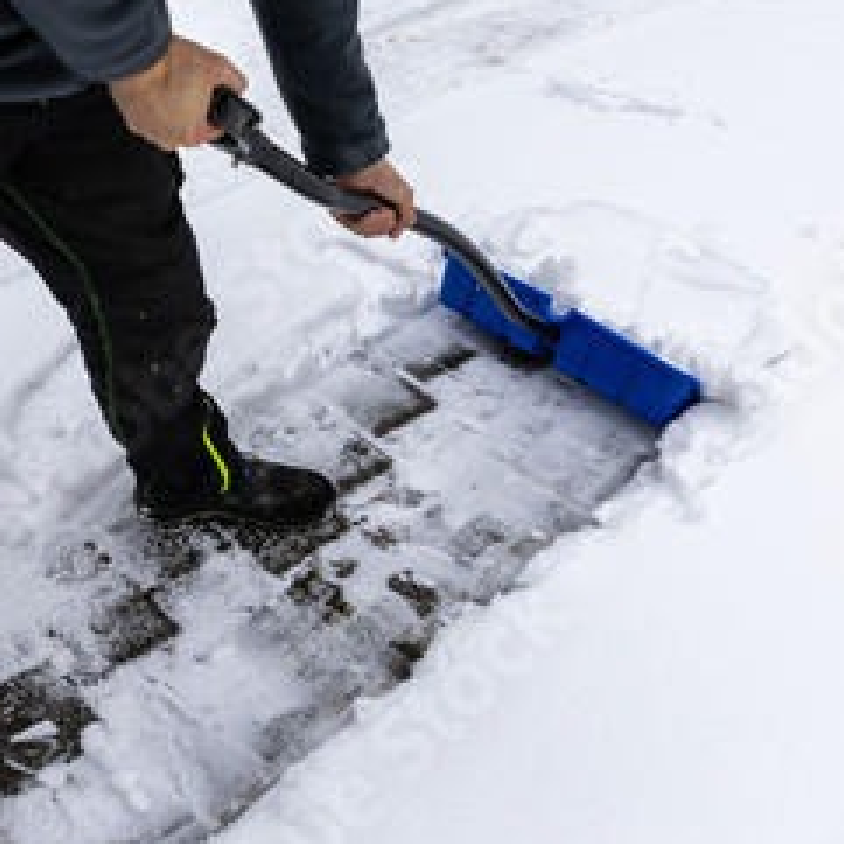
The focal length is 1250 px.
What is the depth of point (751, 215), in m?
2.393
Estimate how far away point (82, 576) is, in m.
1.690
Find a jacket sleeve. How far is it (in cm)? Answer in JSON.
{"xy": [313, 5], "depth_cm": 141.5}
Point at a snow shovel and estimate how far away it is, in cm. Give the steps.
Pixel: (485, 285)
Endpoints: (211, 113), (681, 411)
Size in the image = √((681 - 211)² + (411 - 113)²) = 557 px
True size ≈ 86.2 cm
Depth = focal length · true size / size in the image = 1250 · 86.2 / 557 = 193.4 cm
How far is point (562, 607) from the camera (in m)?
1.632
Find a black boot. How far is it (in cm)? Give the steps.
Pixel: (250, 499)
Endpoints: (138, 509), (337, 492)
Size in the image = √((337 - 138)² + (509 - 492)²) = 200 px
True size ≈ 28.0 cm
Depth = focal length · true size / size in the image = 1250 · 28.0 / 200 = 175.0 cm
